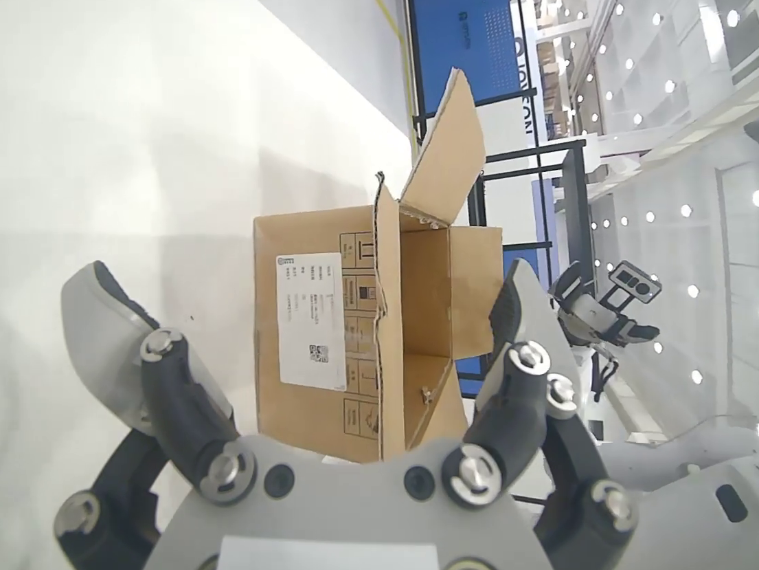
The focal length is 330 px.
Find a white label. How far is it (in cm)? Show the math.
Location: (308, 280)
Edges: (308, 254), (313, 387)
Span in the image = sqrt((313 - 308)**2 + (387 - 254)**2) = 133 px
Physical span ~ 11.9 cm
Depth = focal length * physical span / span in the image = 330 * 11.9 / 133 = 29.5 cm
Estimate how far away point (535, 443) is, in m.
0.064
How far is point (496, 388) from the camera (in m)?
0.076
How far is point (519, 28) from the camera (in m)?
3.006
